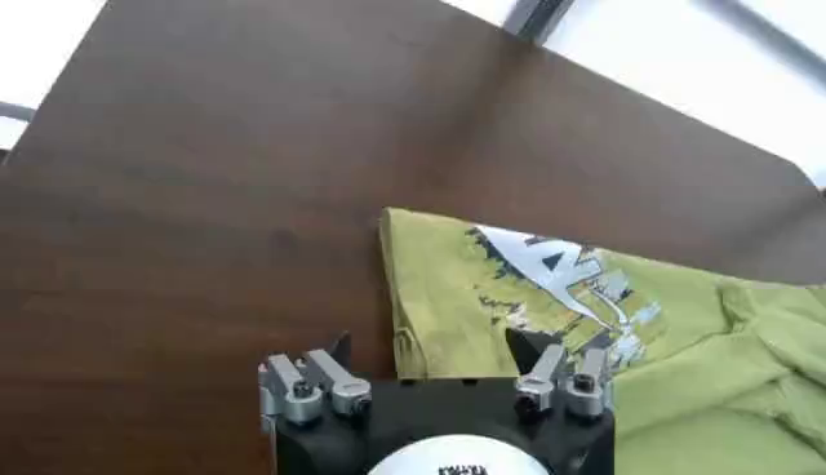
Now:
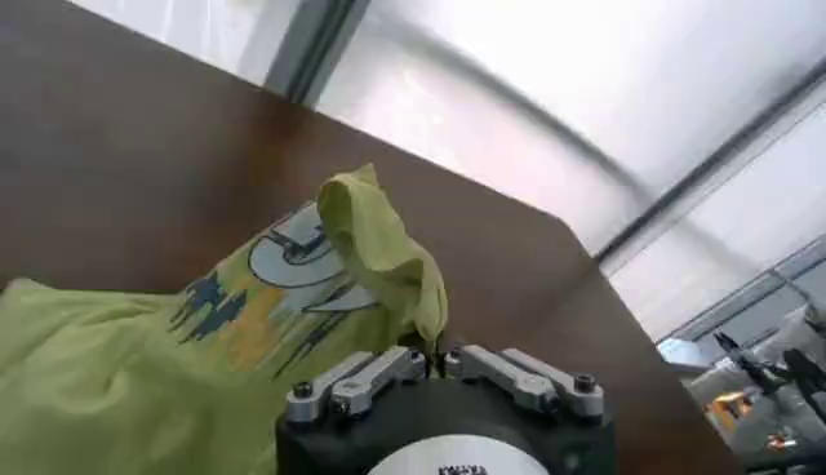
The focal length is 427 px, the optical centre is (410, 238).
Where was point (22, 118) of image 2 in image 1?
[424, 97]
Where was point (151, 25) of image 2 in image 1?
out of view
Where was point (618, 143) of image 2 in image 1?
out of view
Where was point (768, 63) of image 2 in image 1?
out of view
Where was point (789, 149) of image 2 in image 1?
out of view
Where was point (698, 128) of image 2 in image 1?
out of view
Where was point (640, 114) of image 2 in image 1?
out of view
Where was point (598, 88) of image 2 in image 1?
out of view
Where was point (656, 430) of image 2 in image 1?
out of view
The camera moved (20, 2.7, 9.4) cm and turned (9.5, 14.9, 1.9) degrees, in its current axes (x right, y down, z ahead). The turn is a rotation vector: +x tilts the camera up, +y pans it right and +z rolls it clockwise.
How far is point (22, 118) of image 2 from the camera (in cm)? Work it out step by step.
Match in image 1: (424, 97)
Lens distortion: small
With the camera's turn undone = (424, 97) rotated by (-9.5, -14.9, -1.9) degrees = (309, 171)
Parallax in x = 309 − 22 = 287 px
Pixels from centre = 309 − 410 = -101 px
Depth = (focal length × move right − pixels from centre × move ahead) ÷ parallax = (427 × 20 − (-101) × 9.4) ÷ 287 = (8540 − (-949.4)) ÷ 287 = 9489.4 ÷ 287 = 33.1 cm
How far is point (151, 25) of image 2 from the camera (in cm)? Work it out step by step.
Match in image 1: out of view, so can't triangulate
Depth by eye ≈ 65.2 cm
